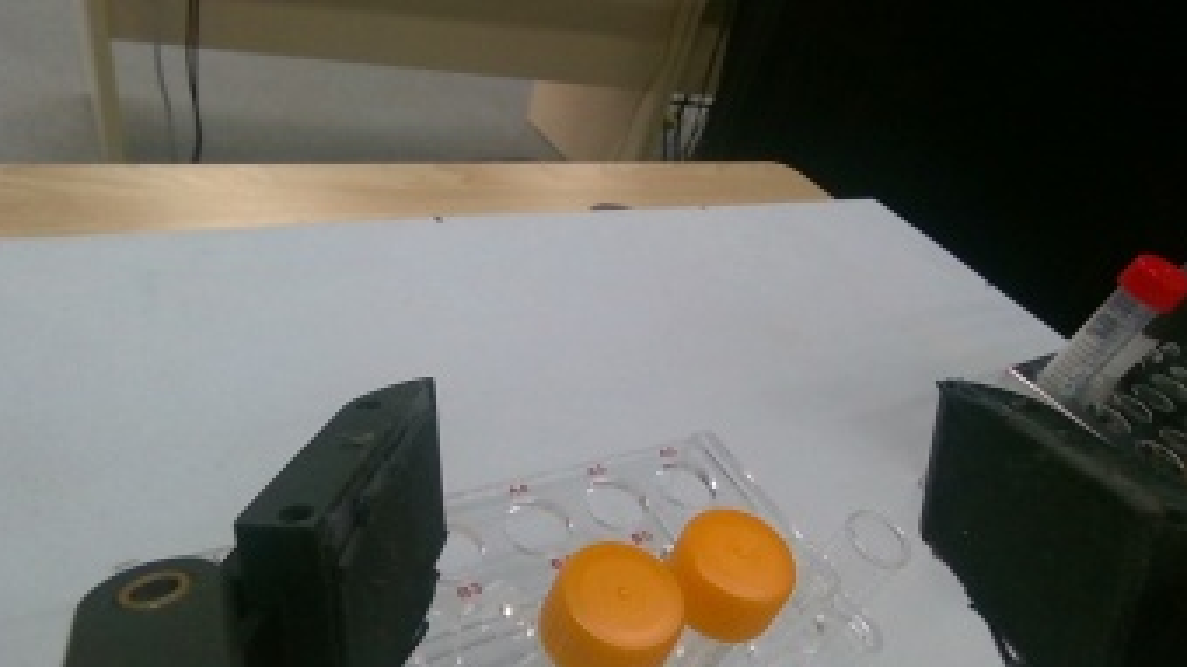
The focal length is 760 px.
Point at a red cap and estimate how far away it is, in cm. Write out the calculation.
Pixel: (1153, 281)
Edge pixels: (1135, 261), (1177, 303)
Apparent size = sqrt((1177 - 1135)^2 + (303 - 261)^2) = 59 px
Real size: about 2.1 cm
Depth = focal length * real size / apparent size = 760 * 2.1 / 59 = 27.1 cm
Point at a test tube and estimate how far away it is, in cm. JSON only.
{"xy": [609, 626], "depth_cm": 11.0}
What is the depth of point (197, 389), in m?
0.283
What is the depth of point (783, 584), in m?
0.127
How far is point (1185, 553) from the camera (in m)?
0.066
